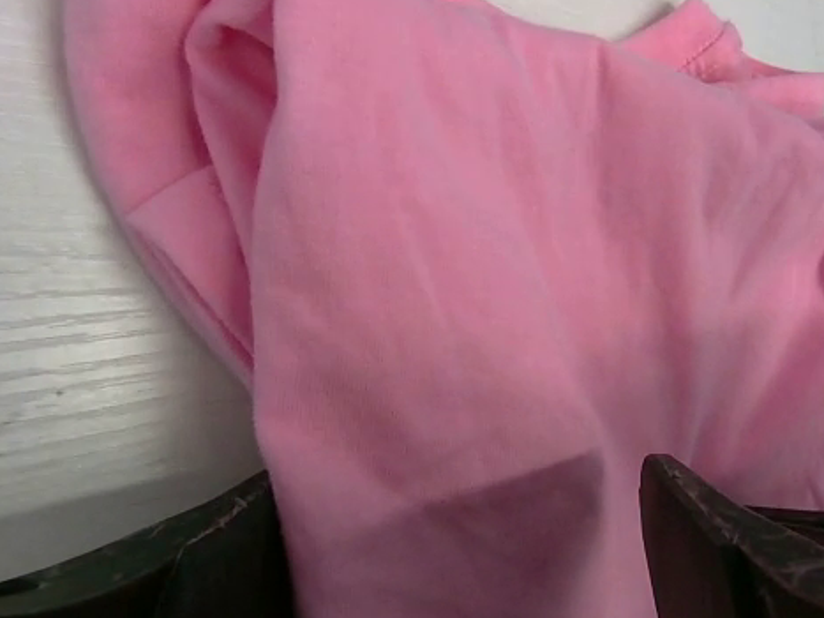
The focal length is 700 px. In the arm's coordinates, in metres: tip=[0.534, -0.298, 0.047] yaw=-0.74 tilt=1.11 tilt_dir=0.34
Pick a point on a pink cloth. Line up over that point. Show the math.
Pink cloth: pixel (501, 258)
Going straight down, the gripper lands at: (480, 467)
Error right in the image: about 0.004 m
Error up in the image: about 0.046 m
Image right, in the arm's axes = (cos(yaw), sin(yaw)) = (cos(-0.74), sin(-0.74)) = (0.738, -0.674)
Image up, in the arm's axes = (-sin(yaw), cos(yaw)) = (0.674, 0.738)
Move = error right * image right + error up * image up = 0.004 * (0.738, -0.674) + 0.046 * (0.674, 0.738) = (0.034, 0.031) m
New position = tip + move = (0.534, -0.298) + (0.034, 0.031) = (0.568, -0.267) m
Length of the move = sqrt(0.034^2 + 0.031^2) = 0.046 m
Lined up already (within 0.02 m)? 0.046 >= 0.02, so no
